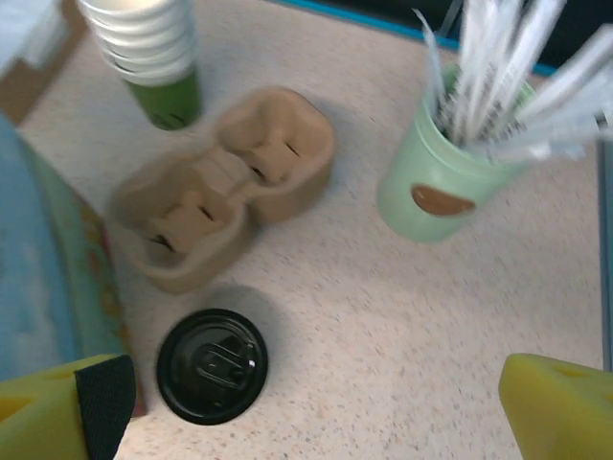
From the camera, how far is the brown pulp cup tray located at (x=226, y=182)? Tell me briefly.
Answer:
About 32.3 centimetres.
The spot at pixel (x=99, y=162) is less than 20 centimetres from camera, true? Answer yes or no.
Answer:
No.
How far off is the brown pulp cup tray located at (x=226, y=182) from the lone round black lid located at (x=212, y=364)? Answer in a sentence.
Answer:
It comes to 15.5 centimetres.
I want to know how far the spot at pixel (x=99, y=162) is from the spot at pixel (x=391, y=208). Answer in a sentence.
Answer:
I'd say 33.4 centimetres.
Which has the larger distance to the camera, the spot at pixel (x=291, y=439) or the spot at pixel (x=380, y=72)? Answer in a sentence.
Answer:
I'd go with the spot at pixel (x=380, y=72).
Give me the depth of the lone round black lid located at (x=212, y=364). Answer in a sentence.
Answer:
I'd say 31.7 centimetres.
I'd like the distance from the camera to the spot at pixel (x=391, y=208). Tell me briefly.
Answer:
Somewhere near 40.2 centimetres.
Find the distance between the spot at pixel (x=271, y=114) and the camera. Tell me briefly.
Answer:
Roughly 37.0 centimetres.
